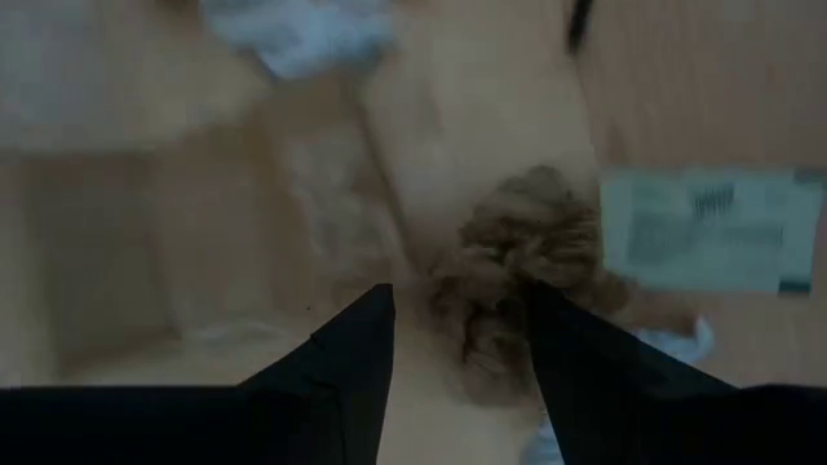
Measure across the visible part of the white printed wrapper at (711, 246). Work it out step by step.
Real span ≈ 3.5 cm
Edge pixels: (711, 291), (713, 168)
Apparent span = √((713 − 711)² + (291 − 168)²) = 123 px
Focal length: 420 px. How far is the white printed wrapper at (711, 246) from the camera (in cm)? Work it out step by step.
Distance = focal length × real span ÷ apparent span = 420 × 3.5 ÷ 123 = 12.0 cm
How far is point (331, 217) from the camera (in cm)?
13.0
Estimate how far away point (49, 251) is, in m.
0.144
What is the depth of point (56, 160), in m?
0.143
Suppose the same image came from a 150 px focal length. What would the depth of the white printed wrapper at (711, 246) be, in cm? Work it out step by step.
Distance = focal length × real span ÷ apparent span = 150 × 3.5 ÷ 123 = 4.3 cm
